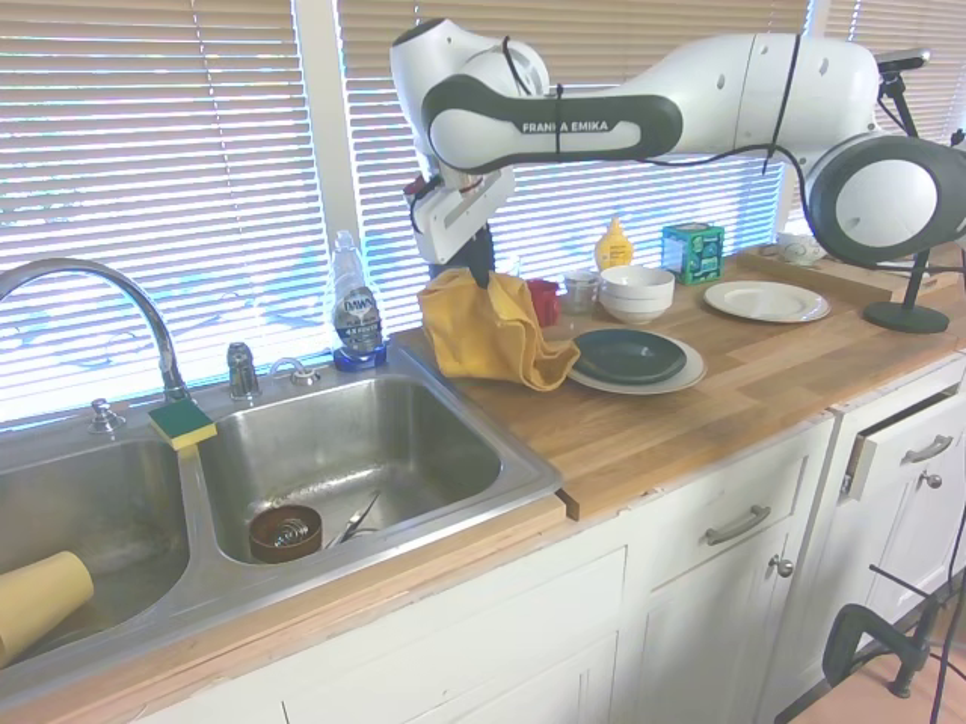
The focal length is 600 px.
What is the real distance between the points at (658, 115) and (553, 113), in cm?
9.6
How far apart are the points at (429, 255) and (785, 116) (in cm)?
42.3
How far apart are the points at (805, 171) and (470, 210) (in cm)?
39.7
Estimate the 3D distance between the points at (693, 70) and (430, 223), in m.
0.337
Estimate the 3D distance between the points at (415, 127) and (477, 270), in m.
0.230
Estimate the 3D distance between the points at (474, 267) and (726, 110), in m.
0.416
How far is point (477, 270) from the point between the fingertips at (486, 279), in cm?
2.8
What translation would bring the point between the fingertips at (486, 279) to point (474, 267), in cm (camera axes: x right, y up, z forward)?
-1.8, 1.4, -2.5
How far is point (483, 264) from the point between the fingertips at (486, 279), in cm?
4.0
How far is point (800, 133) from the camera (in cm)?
53.2
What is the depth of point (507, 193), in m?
0.859
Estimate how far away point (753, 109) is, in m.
0.531
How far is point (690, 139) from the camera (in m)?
0.564
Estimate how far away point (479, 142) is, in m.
0.593
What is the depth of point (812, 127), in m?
0.525
